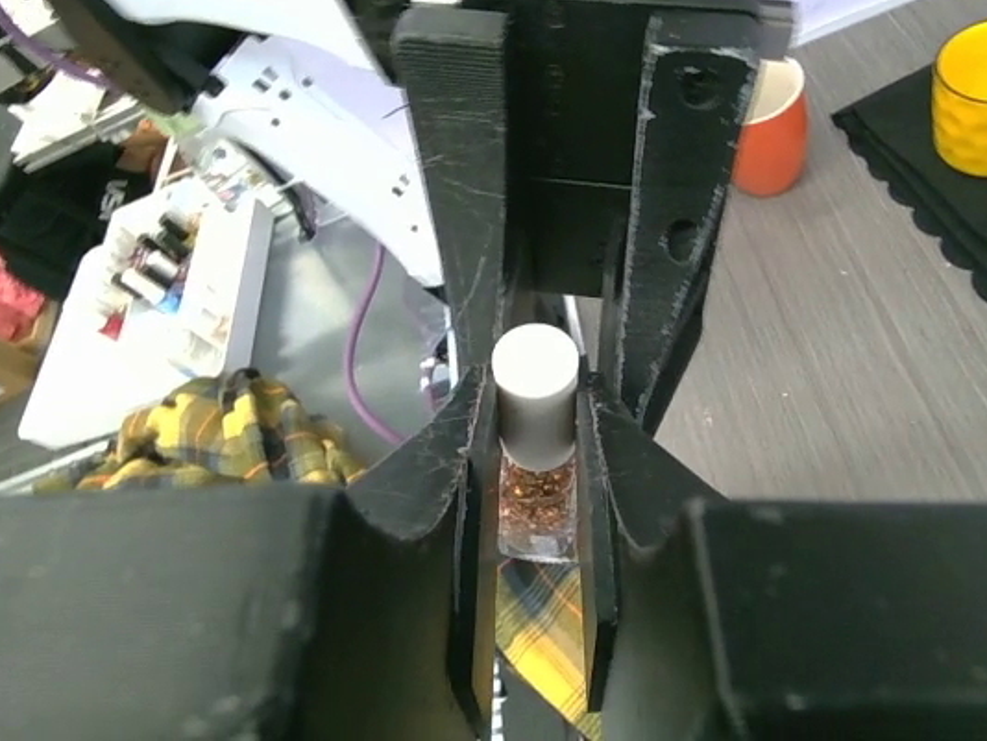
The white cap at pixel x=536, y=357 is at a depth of 13.0 cm.
